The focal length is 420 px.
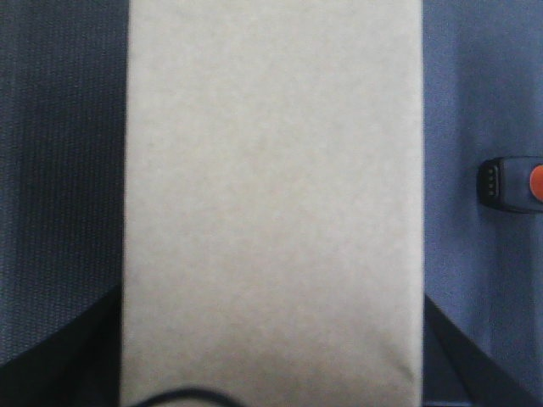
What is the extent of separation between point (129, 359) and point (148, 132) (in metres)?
0.04

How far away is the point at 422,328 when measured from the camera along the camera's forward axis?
0.08 meters

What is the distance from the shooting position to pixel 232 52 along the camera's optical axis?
0.255 ft

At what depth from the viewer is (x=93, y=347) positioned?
7.9 cm

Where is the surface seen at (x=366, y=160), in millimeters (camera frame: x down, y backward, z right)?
(-5, -75, 19)

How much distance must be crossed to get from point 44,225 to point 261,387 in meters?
0.17

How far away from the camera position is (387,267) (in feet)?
0.24

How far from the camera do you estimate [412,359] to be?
7.2cm

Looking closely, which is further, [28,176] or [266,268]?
[28,176]

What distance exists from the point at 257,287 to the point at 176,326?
0.051 ft

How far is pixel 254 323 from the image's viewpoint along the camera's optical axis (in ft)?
0.24

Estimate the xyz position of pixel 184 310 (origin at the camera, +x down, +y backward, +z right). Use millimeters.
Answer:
(22, -74, -13)

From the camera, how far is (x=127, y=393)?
74 mm

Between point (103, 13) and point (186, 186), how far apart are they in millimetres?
190

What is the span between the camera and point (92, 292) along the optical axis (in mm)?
217

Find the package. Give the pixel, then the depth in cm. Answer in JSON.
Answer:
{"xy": [271, 203], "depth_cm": 7.5}

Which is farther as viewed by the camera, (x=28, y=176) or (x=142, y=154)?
(x=28, y=176)

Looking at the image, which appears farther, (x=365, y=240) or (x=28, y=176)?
(x=28, y=176)
